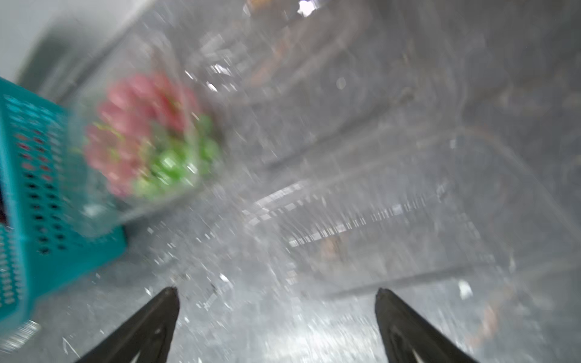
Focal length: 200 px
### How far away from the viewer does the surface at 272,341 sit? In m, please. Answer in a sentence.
The z-distance from the camera to the surface at 272,341 is 0.20 m.

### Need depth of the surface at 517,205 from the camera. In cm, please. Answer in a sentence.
From the viewpoint of this photo, the surface at 517,205 is 14 cm away.

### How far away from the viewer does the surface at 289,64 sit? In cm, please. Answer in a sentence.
The surface at 289,64 lies at roughly 19 cm from the camera.

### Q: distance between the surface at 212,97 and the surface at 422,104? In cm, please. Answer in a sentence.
The distance of the surface at 212,97 from the surface at 422,104 is about 20 cm.

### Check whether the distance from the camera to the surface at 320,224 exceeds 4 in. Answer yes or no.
yes

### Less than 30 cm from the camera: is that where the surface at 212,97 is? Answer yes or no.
yes

